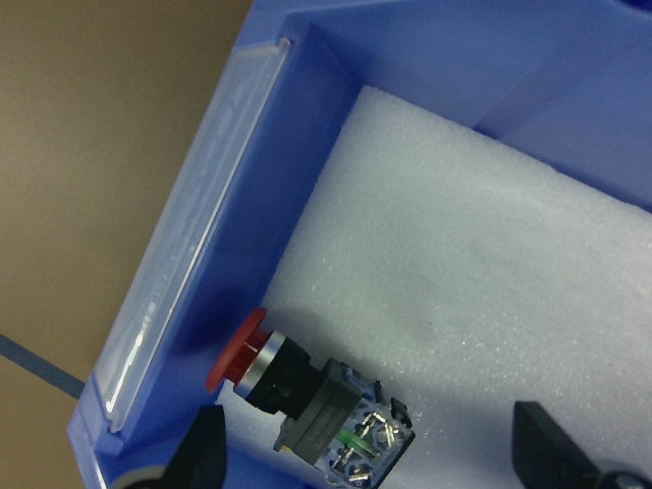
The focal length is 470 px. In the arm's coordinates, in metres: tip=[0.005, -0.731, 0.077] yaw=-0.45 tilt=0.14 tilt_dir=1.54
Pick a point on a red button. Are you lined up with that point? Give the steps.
Red button: at (305, 402)
Spot straight below the gripper: (365, 396)
Error right in the image ≈ -0.023 m
Error up in the image ≈ -0.002 m
Image right, in the arm's axes = (cos(yaw), sin(yaw)) = (cos(-0.45), sin(-0.45)) = (0.900, -0.435)
Image up, in the arm's axes = (-sin(yaw), cos(yaw)) = (0.435, 0.900)
Move = error right × image right + error up × image up = -0.023 × (0.900, -0.435) + (-0.002) × (0.435, 0.900) = (-0.022, 0.008) m
Goal = tip + move = (0.005, -0.731) + (-0.022, 0.008) = (-0.017, -0.723) m
Length of the move = √((-0.022)² + 0.008²) = 0.023 m
Lined up (within 0.02 m)? 0.023 ≥ 0.02, so no
